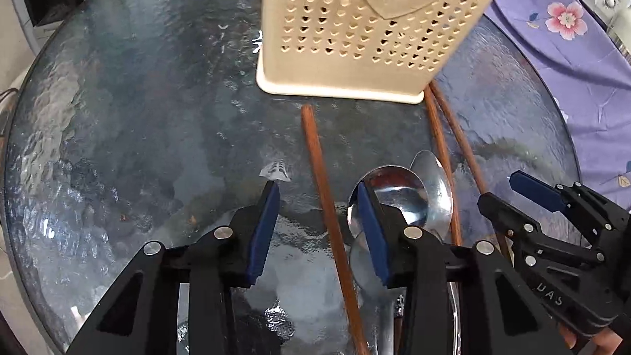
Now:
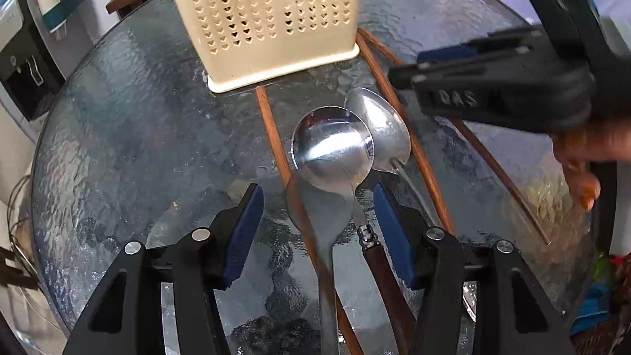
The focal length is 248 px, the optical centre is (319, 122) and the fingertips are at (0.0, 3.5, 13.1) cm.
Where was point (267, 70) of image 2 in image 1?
[331, 87]
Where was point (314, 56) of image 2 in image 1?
[381, 90]
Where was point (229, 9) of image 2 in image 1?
[326, 10]
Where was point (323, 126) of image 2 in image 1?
[393, 186]
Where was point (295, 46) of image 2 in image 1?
[371, 74]
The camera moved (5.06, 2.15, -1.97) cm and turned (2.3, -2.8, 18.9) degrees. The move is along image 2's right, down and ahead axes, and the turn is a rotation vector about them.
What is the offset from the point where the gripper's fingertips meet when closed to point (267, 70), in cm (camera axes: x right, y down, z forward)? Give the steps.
Same point in image 1: (331, 87)
Lens distortion: small
With the camera's turn undone = (331, 87) rotated by (-2.3, 2.8, -18.9) degrees = (333, 93)
Shift in x = 333 - 267 = 66 px
Pixels from centre = 333 - 319 = 14 px
Depth = (focal length * move right - pixels from centre * move ahead) / shift = (248 * 5.06 - 14 * (-1.97)) / 66 = (1254.88 - (-27.58)) / 66 = 1282.46 / 66 = 19.4 cm
Right of the camera ~ -4.2 cm
Down from the camera ~ -4.2 cm
From the fingertips = (right, down, depth) - fingertips = (-4.2, -4.2, 19.4) - (0.0, 3.5, 13.1) = (-4.2, -7.7, 6.3) cm
If I closed now, would that point be between the fingertips? no
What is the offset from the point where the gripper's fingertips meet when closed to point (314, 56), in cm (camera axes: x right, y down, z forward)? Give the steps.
Same point in image 1: (381, 90)
Lens distortion: small
With the camera's turn undone = (381, 90) rotated by (-2.3, 2.8, -18.9) degrees = (381, 79)
Shift in x = 381 - 314 = 67 px
Pixels from centre = 381 - 319 = 62 px
Depth = (focal length * move right - pixels from centre * move ahead) / shift = (248 * 5.06 - 62 * (-1.97)) / 67 = (1254.88 - (-122.14)) / 67 = 1377.02 / 67 = 20.6 cm
Right of the camera = (x - centre x) * depth / focal length = (314 - 319) * 20.6 / 248 = -0.4 cm
Down from the camera = (y - centre y) * depth / focal length = (56 - 122) * 20.6 / 248 = -5.5 cm
From the fingertips = (right, down, depth) - fingertips = (-0.4, -5.5, 20.6) - (0.0, 3.5, 13.1) = (-0.4, -9.0, 7.5) cm
If I closed now, would that point be between the fingertips? no
